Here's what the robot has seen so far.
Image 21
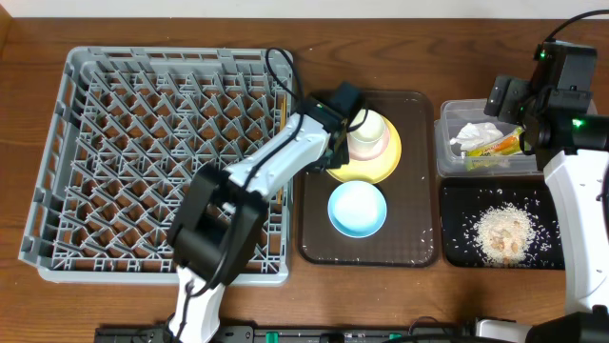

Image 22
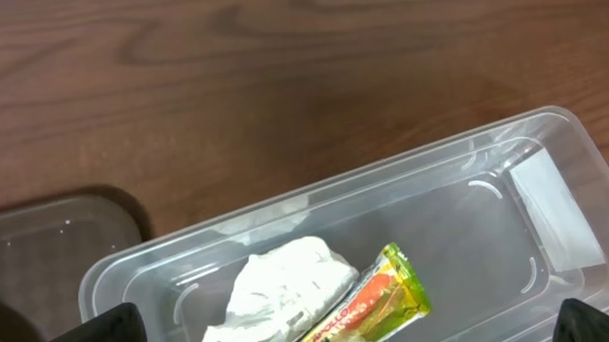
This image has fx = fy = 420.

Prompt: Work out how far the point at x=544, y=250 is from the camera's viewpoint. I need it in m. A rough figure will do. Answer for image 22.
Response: 0.33

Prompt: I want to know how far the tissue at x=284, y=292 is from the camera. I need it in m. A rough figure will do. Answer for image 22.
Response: 0.29

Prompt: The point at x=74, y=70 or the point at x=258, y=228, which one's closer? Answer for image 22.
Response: point at x=258, y=228

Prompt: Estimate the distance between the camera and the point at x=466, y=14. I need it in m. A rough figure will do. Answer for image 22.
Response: 0.42

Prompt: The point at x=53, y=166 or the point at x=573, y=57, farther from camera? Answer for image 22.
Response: point at x=573, y=57

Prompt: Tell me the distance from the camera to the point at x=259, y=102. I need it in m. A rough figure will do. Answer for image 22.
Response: 0.38

